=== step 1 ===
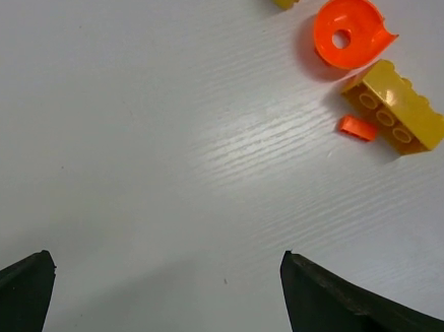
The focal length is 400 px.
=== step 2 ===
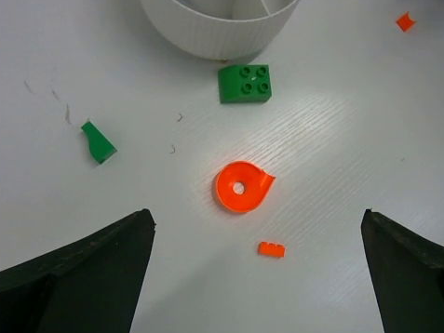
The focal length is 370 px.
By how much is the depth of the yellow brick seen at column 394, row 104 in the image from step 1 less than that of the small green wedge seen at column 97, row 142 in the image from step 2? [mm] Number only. 67
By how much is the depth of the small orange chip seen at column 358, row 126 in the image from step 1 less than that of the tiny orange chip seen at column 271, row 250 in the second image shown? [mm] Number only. 80
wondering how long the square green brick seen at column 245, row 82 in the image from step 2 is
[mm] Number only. 50
